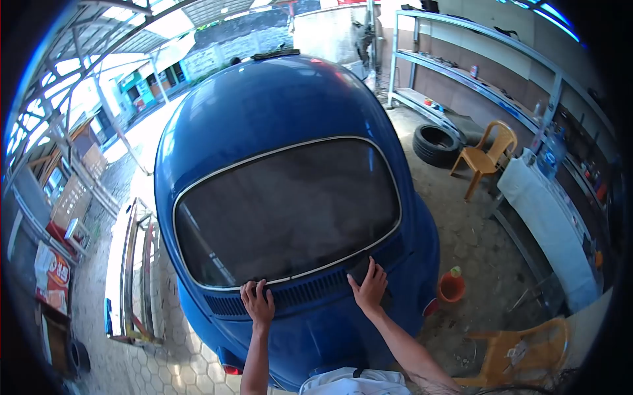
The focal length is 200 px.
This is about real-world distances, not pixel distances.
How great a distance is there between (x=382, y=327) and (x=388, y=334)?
0.098 feet

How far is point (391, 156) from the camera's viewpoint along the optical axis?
29.67 inches

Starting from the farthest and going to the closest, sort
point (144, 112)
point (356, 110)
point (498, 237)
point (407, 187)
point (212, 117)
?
point (144, 112), point (498, 237), point (212, 117), point (356, 110), point (407, 187)

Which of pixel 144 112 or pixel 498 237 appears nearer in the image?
pixel 498 237

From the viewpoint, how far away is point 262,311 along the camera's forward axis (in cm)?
52.0

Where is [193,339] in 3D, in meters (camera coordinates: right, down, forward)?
(-1.055, 1.173, 1.239)

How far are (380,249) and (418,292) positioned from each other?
450mm

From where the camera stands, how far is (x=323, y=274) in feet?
1.90

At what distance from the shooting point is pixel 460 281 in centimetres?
123.9

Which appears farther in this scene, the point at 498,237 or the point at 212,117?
the point at 498,237

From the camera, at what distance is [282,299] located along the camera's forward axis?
57.0cm

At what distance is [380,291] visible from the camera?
54.1 cm

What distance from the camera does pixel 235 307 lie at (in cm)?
57.7

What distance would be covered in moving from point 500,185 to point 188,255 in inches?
97.36

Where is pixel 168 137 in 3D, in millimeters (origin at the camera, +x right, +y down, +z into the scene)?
(-731, -342, 780)

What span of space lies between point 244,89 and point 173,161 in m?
0.93

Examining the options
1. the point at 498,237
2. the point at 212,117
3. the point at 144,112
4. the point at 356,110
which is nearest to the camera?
the point at 356,110

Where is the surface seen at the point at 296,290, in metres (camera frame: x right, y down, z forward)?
(-0.055, 0.254, 0.568)

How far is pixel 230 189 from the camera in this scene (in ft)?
2.45

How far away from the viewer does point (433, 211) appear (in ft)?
5.60

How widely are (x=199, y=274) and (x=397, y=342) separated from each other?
85.4 cm

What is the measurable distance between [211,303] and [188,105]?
1.18 metres

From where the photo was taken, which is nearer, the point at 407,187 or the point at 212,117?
the point at 407,187
